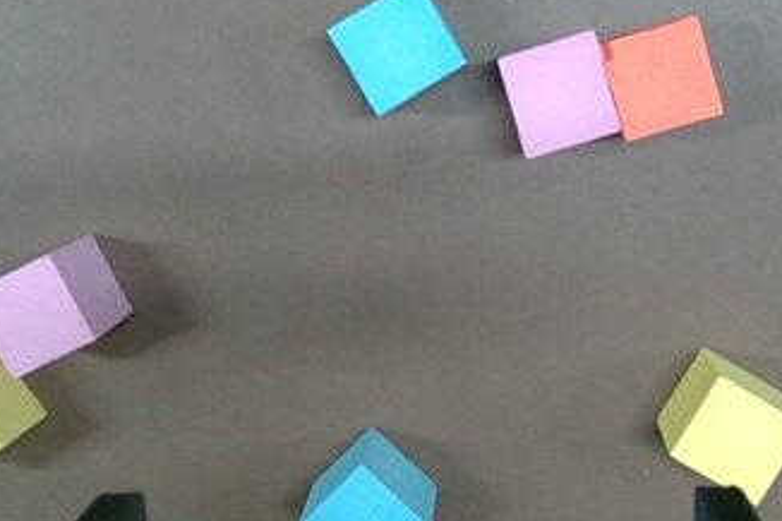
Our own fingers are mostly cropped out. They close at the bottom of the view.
Looking at the image, how far left or right of the fingertips is the purple block @ x=557, y=80?
A. right 5.6 centimetres B. left 5.6 centimetres
A.
Relative to the claw's center line in the wrist camera, how far up or down is the purple block @ x=557, y=80?
A. down 6.3 centimetres B. up 6.3 centimetres
B.
Would the gripper still be short of the purple block @ x=557, y=80 after advancing 50 centimetres in the direction it points?
A. Yes B. No
B.
